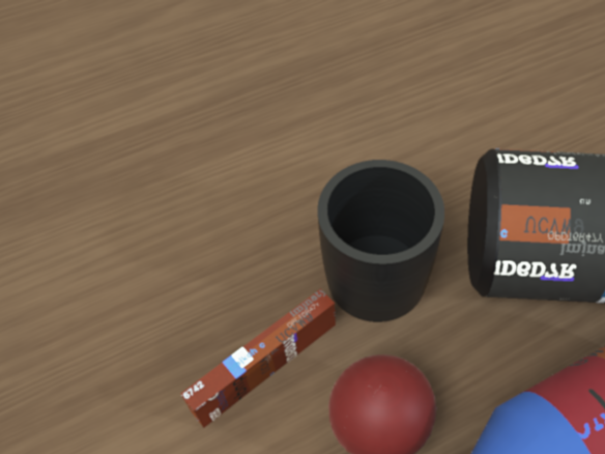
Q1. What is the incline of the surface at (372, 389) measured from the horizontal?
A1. 11 degrees

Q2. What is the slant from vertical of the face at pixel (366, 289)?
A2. 2 degrees

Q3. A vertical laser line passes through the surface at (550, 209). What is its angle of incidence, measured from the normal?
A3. 24 degrees

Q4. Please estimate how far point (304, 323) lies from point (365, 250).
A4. 5.6 cm

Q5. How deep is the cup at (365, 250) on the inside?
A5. 5.1 cm

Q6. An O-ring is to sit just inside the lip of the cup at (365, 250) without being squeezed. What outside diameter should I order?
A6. 4.4 cm

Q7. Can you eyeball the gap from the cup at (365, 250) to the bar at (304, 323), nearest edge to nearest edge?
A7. 0.6 cm

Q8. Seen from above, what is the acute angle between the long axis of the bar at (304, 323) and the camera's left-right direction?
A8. 39 degrees

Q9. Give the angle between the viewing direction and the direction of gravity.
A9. 34 degrees

